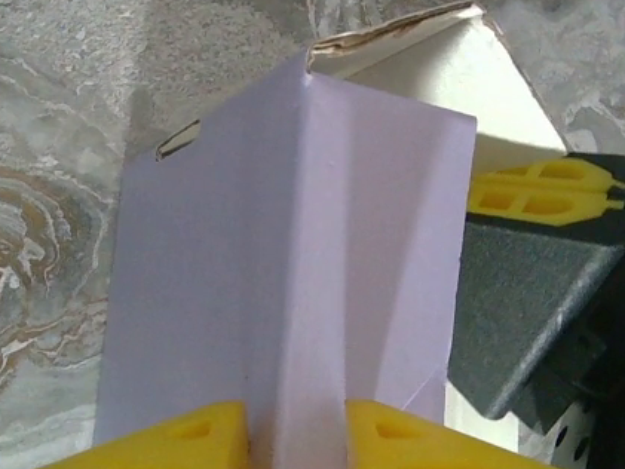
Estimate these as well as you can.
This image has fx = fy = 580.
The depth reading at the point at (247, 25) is 24 centimetres.
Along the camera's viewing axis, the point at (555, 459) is 15 centimetres out.
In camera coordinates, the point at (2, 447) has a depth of 19 centimetres.
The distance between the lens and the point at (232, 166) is 12 centimetres.
